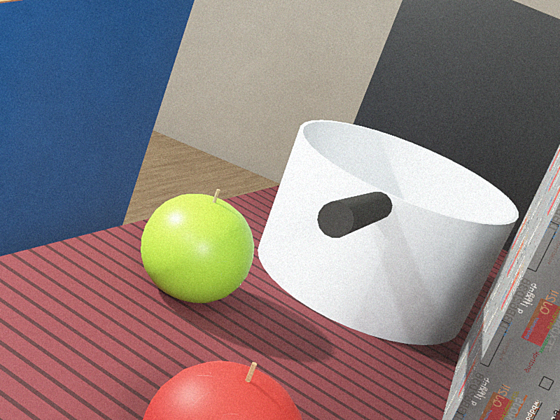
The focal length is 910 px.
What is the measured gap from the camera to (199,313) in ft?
2.18

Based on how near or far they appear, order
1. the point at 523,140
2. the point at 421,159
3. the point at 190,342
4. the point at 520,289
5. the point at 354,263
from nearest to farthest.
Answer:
1. the point at 520,289
2. the point at 190,342
3. the point at 354,263
4. the point at 421,159
5. the point at 523,140

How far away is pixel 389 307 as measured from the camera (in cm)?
72.2

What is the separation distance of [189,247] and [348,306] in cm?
15.9

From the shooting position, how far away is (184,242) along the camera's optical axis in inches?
24.86

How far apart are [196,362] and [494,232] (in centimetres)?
26.9

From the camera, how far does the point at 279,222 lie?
0.77 metres

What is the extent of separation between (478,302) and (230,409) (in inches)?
19.77

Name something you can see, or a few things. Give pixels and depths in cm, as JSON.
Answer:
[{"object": "pot", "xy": [394, 256], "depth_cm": 70.5}]

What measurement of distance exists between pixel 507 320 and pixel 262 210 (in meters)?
0.39

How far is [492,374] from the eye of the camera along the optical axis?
0.56m

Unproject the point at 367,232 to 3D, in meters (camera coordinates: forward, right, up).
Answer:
(0.704, 0.068, -0.018)

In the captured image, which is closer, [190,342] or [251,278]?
[190,342]

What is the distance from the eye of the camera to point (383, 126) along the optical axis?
1.12 m

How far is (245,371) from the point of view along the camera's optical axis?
1.500ft

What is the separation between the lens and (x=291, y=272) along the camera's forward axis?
0.75m

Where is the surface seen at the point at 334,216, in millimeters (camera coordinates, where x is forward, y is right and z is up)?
(533, 32, -4)
